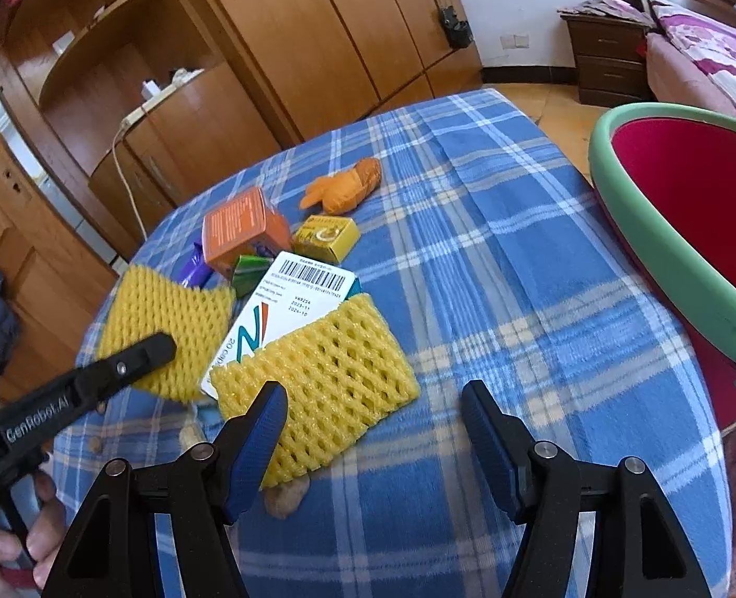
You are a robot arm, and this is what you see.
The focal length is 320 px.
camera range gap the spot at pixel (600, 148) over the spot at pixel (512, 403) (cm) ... 2.1
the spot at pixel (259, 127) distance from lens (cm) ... 79.1
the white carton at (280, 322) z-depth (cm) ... 15.5
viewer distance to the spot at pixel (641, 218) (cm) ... 10.5
